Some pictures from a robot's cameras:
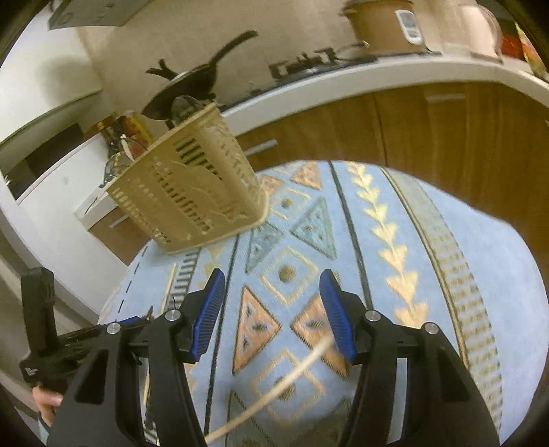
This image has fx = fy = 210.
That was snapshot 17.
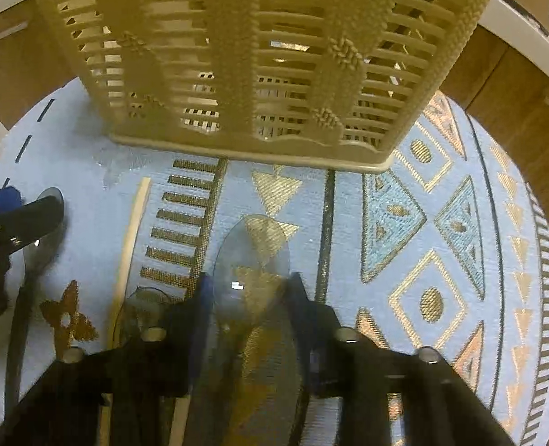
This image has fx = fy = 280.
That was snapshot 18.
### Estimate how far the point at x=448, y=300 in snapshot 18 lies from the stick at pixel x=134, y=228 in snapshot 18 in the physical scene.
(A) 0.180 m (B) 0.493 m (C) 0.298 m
(A) 0.180 m

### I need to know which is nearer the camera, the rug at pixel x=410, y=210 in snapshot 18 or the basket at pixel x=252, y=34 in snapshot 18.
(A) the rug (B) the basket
(B) the basket

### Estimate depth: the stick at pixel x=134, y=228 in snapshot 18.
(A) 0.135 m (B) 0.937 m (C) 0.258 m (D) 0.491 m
(A) 0.135 m

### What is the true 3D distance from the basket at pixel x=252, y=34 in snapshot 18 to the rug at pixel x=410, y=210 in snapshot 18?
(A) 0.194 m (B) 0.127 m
(B) 0.127 m

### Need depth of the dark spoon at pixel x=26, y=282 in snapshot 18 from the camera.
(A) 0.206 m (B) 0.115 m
(B) 0.115 m

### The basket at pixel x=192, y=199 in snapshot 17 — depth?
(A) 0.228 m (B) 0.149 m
(A) 0.228 m

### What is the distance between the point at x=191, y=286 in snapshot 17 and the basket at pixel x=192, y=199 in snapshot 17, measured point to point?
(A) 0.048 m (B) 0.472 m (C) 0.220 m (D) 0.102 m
(D) 0.102 m

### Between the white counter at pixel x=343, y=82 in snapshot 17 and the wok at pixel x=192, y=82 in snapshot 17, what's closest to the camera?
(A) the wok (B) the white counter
(B) the white counter

